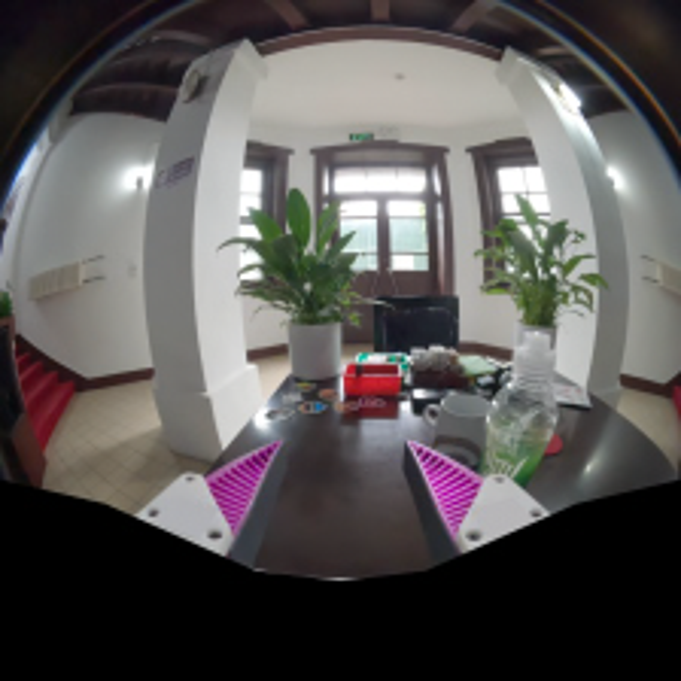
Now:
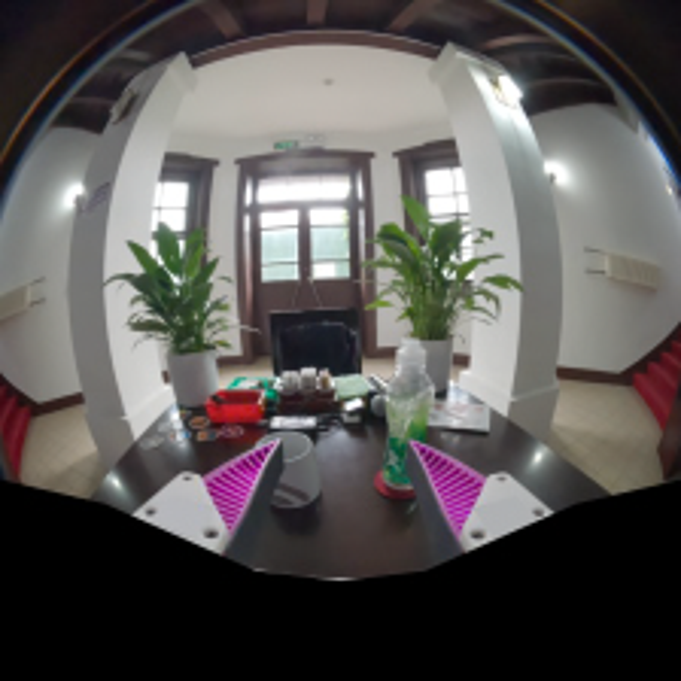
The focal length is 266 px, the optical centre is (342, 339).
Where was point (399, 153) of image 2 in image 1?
[472, 149]
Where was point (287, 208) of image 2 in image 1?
[365, 199]
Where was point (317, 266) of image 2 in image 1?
[396, 257]
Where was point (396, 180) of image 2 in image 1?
[471, 176]
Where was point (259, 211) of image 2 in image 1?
[338, 201]
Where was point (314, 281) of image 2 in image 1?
[393, 272]
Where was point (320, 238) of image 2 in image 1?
[399, 230]
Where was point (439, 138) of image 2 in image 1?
[508, 136]
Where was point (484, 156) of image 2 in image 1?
[561, 160]
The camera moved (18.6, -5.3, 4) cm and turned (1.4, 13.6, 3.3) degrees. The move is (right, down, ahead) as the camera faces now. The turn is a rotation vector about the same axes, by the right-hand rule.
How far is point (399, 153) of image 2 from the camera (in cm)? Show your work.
Same point in image 1: (472, 149)
Lens distortion: too large to triangulate
Depth ≈ 308.2 cm
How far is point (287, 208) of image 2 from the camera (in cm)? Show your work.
Same point in image 1: (365, 199)
Lens distortion: too large to triangulate
Depth ≈ 342.3 cm
